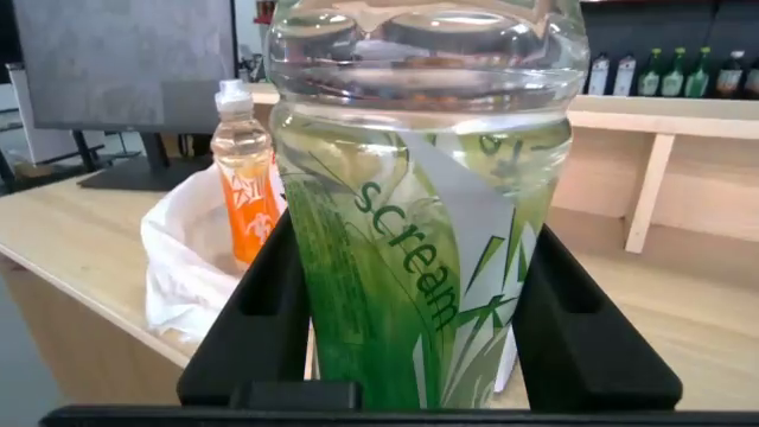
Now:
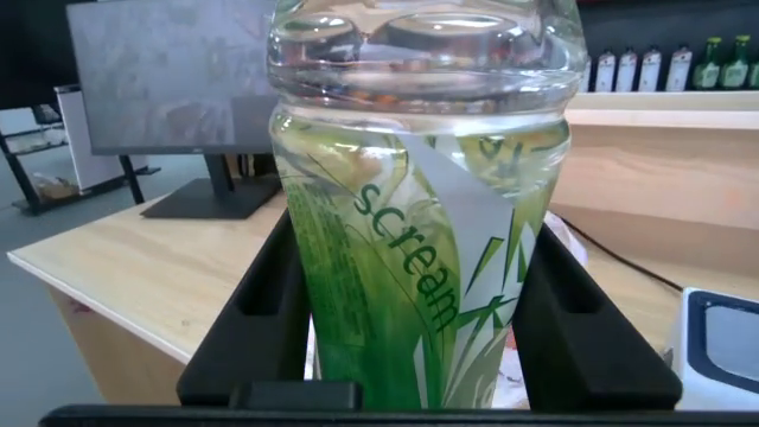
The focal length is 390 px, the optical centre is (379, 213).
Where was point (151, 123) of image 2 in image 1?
[89, 102]
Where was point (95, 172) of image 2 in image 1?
[48, 147]
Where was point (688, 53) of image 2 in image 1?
[632, 62]
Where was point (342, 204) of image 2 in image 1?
moved
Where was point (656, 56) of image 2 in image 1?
[604, 63]
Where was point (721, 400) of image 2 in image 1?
hidden
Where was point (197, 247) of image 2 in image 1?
[117, 212]
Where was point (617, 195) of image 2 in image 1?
hidden
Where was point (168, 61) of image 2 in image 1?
[105, 46]
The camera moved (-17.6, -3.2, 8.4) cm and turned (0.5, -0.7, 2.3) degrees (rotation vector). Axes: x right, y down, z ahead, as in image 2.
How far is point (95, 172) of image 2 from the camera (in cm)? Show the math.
Match in image 1: (48, 147)
Lens distortion: small
Corrected for the turn = (48, 147) rotated by (-0.5, 0.7, -2.3) degrees = (54, 164)
Disparity in x = 54 - 95 = -41 px
Pixels from centre = 54 - 379 = -325 px
Depth = (focal length * move right - pixels from centre * move ahead) / disparity = (390 * (-17.6) - (-325) * 8.4) / (-41) = (-6864 - (-2730)) / (-41) = -4134 / (-41) = 100.8 cm
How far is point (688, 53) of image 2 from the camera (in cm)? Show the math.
Match in image 1: (632, 62)
Lens distortion: small
Corrected for the turn = (632, 62) rotated by (-0.5, 0.7, -2.3) degrees = (632, 55)
Disparity in x = 632 - 688 = -56 px
Pixels from centre = 632 - 379 = 253 px
Depth = (focal length * move right - pixels from centre * move ahead) / disparity = (390 * (-17.6) - 253 * 8.4) / (-56) = (-6864 - 2125.2) / (-56) = -8989.2 / (-56) = 160.5 cm
